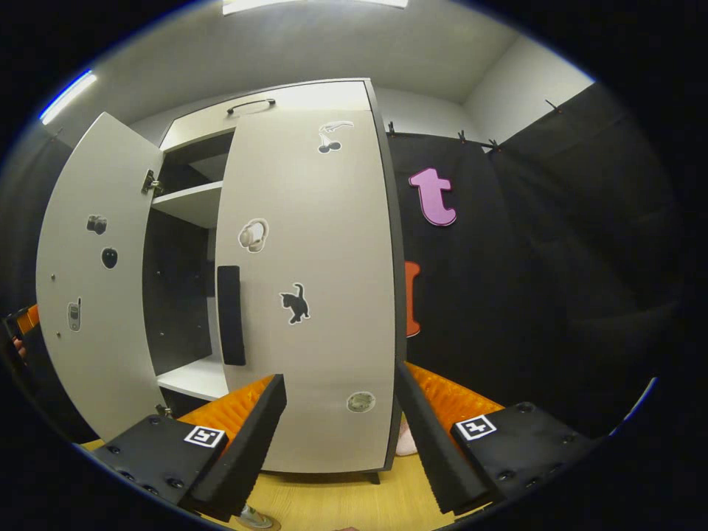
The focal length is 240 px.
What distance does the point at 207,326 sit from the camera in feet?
2.023

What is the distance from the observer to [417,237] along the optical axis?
892 millimetres

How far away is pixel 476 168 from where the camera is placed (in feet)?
3.044

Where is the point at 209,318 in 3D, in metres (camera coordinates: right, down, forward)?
(-0.454, 0.189, 0.622)

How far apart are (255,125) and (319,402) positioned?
23.09 inches

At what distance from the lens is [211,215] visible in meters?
0.519

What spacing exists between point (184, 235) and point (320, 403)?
0.573m

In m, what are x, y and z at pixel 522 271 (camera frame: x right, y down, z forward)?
(0.727, 0.021, 0.820)

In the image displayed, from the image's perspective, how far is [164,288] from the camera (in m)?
0.432

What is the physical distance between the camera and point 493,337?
2.718ft

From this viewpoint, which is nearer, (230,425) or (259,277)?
(230,425)

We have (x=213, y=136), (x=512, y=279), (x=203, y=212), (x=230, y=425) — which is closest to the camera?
(x=230, y=425)

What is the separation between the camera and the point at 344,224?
33.4cm

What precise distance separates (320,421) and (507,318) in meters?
0.890

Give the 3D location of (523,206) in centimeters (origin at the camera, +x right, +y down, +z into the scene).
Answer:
(75.9, -29.5, 81.4)

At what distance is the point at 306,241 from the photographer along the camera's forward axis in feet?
1.080

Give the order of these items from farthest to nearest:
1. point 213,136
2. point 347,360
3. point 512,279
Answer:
point 512,279
point 213,136
point 347,360

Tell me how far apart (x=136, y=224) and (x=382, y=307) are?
20.53 inches

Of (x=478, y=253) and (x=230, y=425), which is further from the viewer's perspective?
(x=478, y=253)

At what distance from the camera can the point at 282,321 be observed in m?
0.315

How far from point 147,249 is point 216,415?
0.504m

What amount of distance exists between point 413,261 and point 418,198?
30.0 cm

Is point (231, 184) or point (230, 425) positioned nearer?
point (230, 425)
